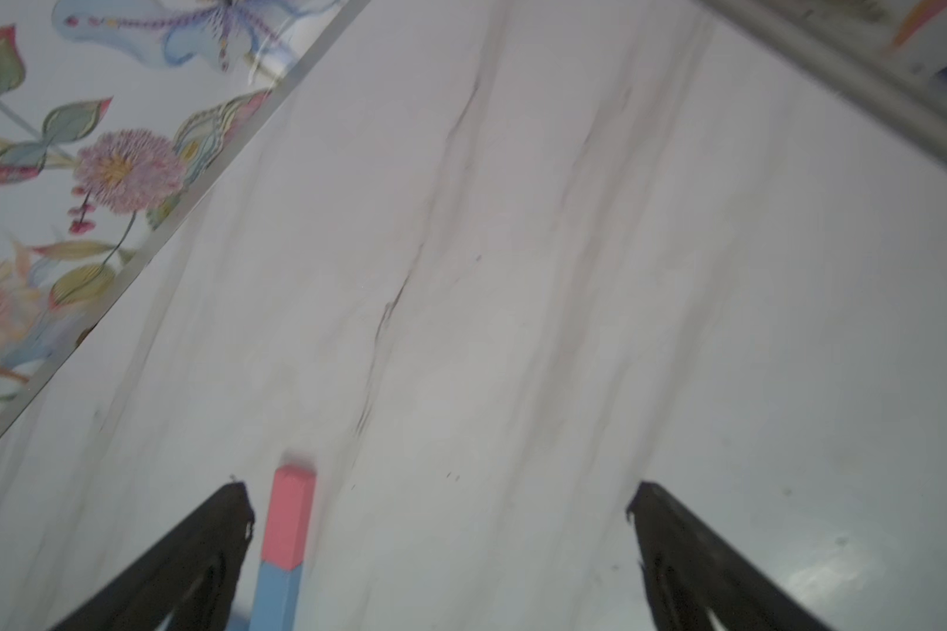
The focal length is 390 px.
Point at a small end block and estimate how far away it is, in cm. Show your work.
Position in the image: (292, 493)
Edge pixels: (267, 514), (309, 521)
Apparent span = sqrt((309 - 267)^2 + (521 - 514)^2) = 43 px
Actual span ≈ 3.4 cm
Depth = focal length * actual span / apparent span = 390 * 3.4 / 43 = 30.8 cm
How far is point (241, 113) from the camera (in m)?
0.412
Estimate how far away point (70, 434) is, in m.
0.408
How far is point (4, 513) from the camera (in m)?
0.425
